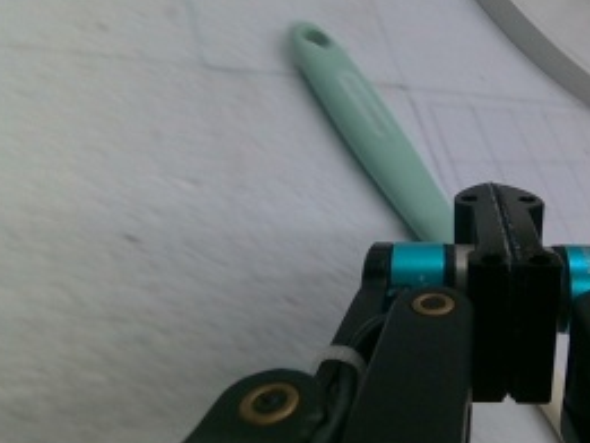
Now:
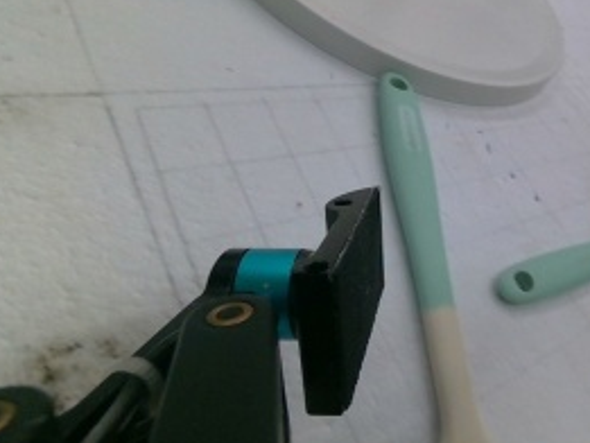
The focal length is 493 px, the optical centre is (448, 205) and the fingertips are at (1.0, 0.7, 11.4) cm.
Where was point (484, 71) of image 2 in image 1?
out of view
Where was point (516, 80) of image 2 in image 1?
out of view
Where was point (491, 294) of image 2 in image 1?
out of view
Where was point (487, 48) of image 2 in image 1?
out of view
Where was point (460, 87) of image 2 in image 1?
out of view
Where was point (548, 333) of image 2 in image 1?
out of view
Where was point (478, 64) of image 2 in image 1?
out of view
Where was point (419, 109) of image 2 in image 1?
out of view
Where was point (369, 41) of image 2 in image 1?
[584, 67]
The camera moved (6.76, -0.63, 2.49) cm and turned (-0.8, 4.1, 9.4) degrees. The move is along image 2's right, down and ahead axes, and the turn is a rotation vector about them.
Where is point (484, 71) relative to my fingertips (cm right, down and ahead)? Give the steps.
Match in image 1: out of view, so can't triangulate
Estimated depth ≈ 23.1 cm
Right of the camera = (x - centre x) · depth / focal length = (484 - 448) · 23.1 / 493 = 1.7 cm
Down from the camera = (y - centre y) · depth / focal length = (71 - 205) · 23.1 / 493 = -6.3 cm
From the fingertips = (right, down, depth) - fingertips = (1.7, -6.3, 23.1) - (1.0, 0.7, 11.4) = (0.7, -7.0, 11.7) cm
Would closing now pinch that exact spot? no
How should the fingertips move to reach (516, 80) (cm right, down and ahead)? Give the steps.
Match in image 1: out of view, so can't triangulate
Estimated depth ≈ 24.1 cm
Right of the camera = (x - centre x) · depth / focal length = (516 - 448) · 24.1 / 493 = 3.3 cm
Down from the camera = (y - centre y) · depth / focal length = (80 - 205) · 24.1 / 493 = -6.1 cm
From the fingertips = (right, down, depth) - fingertips = (3.3, -6.1, 24.1) - (1.0, 0.7, 11.4) = (2.3, -6.8, 12.7) cm
Would closing now pinch that exact spot? no
